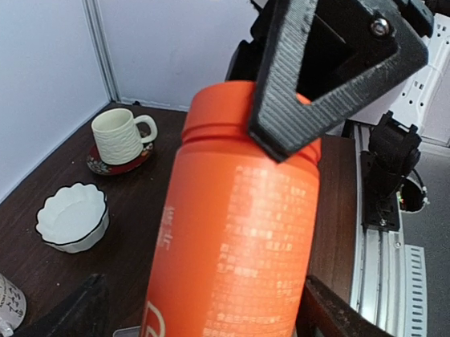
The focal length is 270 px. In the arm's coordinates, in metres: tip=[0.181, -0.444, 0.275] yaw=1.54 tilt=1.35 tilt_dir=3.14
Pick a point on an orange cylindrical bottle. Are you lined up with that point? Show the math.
Orange cylindrical bottle: pixel (235, 238)
Going straight down, the gripper lands at: (203, 292)
Gap right in the image ≈ 0.012 m
Gap up in the image ≈ -0.002 m
Image right, in the arm's axes = (cos(yaw), sin(yaw)) = (cos(1.54), sin(1.54)) = (0.031, 1.000)
Image up, in the arm's axes = (-sin(yaw), cos(yaw)) = (-1.000, 0.031)
Move = gap right × image right + gap up × image up = 0.012 × (0.031, 1.000) + (-0.002) × (-1.000, 0.031) = (0.002, 0.012) m
Target = tip + move = (0.181, -0.444) + (0.002, 0.012) = (0.183, -0.432) m
Distance to move = √(0.002² + 0.012²) = 0.012 m
Lined up (within 0.02 m)? 0.012 < 0.02, so yes
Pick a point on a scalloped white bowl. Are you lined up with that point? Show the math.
Scalloped white bowl: pixel (73, 221)
Going straight down, the gripper lands at: (203, 292)
Gap right in the image ≈ -0.260 m
Gap up in the image ≈ 0.234 m
Image right, in the arm's axes = (cos(yaw), sin(yaw)) = (cos(1.54), sin(1.54)) = (0.031, 1.000)
Image up, in the arm's axes = (-sin(yaw), cos(yaw)) = (-1.000, 0.031)
Move = gap right × image right + gap up × image up = -0.260 × (0.031, 1.000) + 0.234 × (-1.000, 0.031) = (-0.242, -0.253) m
Target = tip + move = (0.181, -0.444) + (-0.242, -0.253) = (-0.061, -0.697) m
Distance to move = √((-0.242)² + (-0.253)²) = 0.350 m
Lined up (within 0.02 m)? 0.350 ≥ 0.02, so no
